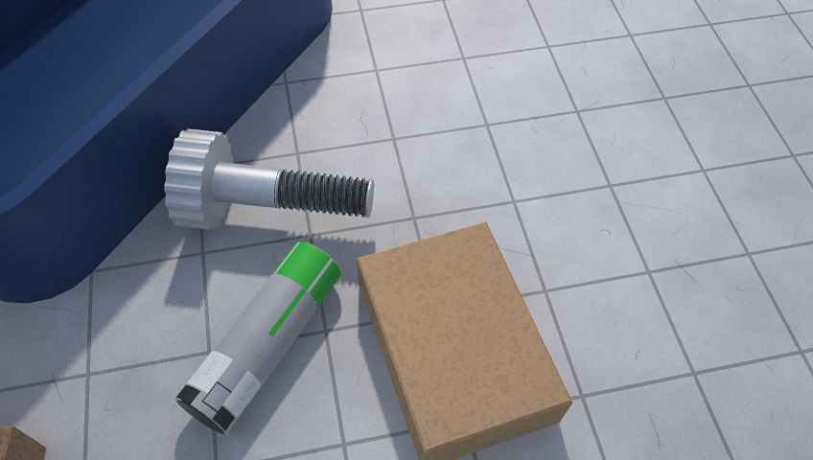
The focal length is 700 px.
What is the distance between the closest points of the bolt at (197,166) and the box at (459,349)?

1.8cm.

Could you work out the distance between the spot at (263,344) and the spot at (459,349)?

6.6cm.

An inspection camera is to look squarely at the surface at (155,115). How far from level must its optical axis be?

0°.

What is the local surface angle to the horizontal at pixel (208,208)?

90°.

